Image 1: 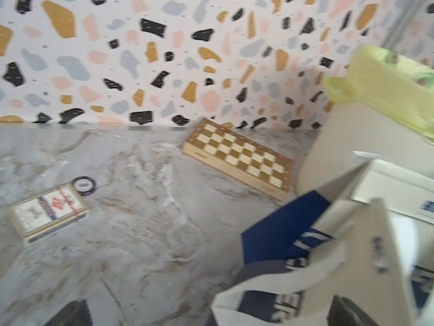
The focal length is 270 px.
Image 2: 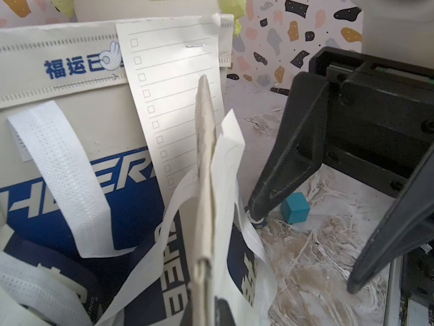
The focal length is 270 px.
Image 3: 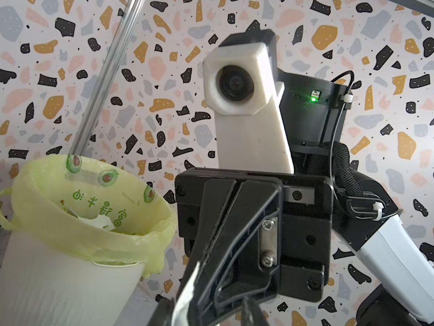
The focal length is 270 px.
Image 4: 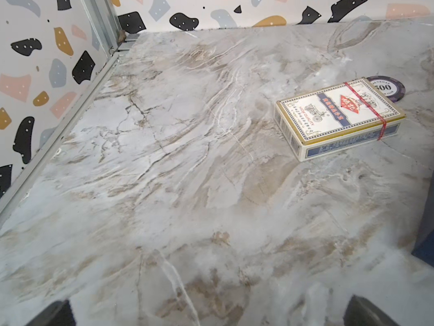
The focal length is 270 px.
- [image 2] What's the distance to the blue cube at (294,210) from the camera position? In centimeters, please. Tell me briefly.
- Estimated at 38.6 cm.
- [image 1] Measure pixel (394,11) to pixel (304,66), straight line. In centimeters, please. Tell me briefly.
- Straight line: 28.7 cm.
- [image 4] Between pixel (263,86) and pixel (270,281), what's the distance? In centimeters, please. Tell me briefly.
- Best guess: 20.6 cm.
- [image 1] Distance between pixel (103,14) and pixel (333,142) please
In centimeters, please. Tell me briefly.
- About 47.5 cm.
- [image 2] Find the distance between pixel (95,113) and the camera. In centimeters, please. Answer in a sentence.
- That's 17.5 cm.
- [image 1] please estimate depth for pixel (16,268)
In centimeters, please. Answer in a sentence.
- Pixel (16,268) sits about 33.6 cm away.
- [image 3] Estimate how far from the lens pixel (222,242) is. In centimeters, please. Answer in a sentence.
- That's 13.1 cm.
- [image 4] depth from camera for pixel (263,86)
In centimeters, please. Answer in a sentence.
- It's 31.6 cm away.
